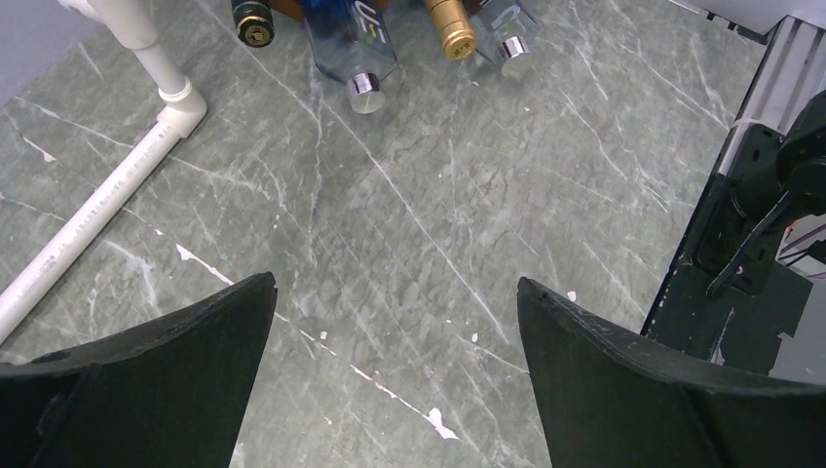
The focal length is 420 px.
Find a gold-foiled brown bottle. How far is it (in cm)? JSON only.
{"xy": [460, 41], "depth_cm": 33.4}
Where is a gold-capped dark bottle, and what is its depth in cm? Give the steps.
Location: (259, 19)
Edges: (235, 23), (272, 23)
Size in the image = 272 - 235 = 37 px
Actual size: about 2.7 cm
Distance from the camera = focal length * actual size / size in the image = 420 * 2.7 / 37 = 30.6 cm
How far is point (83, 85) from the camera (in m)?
0.478
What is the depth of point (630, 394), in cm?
7.3
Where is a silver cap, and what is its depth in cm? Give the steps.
Location: (365, 93)
Edges: (358, 73), (371, 112)
Size in the image = sqrt((371 - 358)^2 + (112 - 73)^2) = 41 px
Actual size: about 3.7 cm
Distance from the camera = focal length * actual size / size in the image = 420 * 3.7 / 41 = 37.9 cm
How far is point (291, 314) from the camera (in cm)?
40.1
